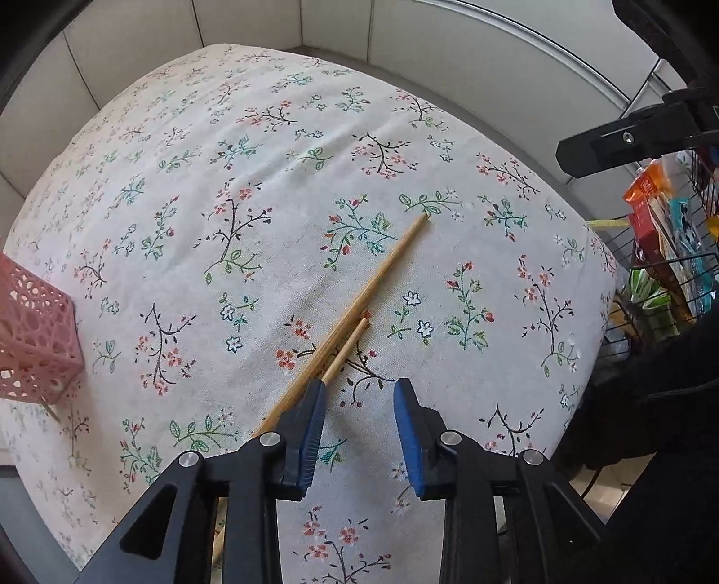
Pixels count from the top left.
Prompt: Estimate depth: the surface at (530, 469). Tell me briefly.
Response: In camera coordinates, the surface at (530, 469) has a depth of 6.0 cm.

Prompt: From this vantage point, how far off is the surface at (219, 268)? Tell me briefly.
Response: The surface at (219, 268) is at a depth of 15.0 cm.

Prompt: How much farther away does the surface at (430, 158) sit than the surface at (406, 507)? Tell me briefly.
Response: The range offset of the surface at (430, 158) beyond the surface at (406, 507) is 6.7 cm.

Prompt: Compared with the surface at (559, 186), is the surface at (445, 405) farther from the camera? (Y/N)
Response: N

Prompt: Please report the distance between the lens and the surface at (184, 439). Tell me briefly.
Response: Looking through the camera, the surface at (184, 439) is about 12.0 cm away.

